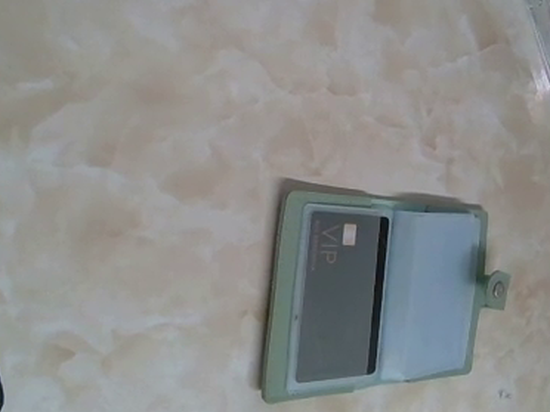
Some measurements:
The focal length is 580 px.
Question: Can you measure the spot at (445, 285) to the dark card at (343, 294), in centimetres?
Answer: It's about 7.6 cm.

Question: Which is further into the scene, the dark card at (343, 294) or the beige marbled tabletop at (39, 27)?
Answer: It's the dark card.

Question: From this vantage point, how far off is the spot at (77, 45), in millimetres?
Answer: Roughly 230 mm from the viewpoint.

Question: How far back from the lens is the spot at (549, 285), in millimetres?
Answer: Roughly 421 mm.

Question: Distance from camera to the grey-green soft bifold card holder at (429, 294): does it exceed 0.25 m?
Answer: Yes.

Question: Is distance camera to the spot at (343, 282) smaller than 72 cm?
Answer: Yes.

